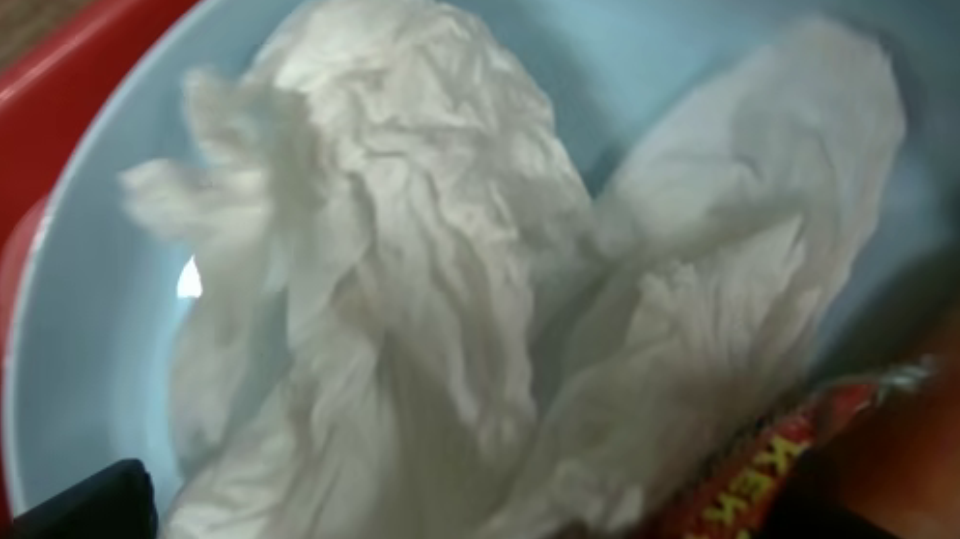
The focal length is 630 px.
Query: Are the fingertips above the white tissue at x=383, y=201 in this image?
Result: no
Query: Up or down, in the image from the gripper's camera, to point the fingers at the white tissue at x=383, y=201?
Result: up
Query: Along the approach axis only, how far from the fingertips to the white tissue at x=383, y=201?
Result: 0.3 inches
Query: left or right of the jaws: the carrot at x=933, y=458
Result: right
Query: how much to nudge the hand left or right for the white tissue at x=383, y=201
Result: left by 0.3 inches
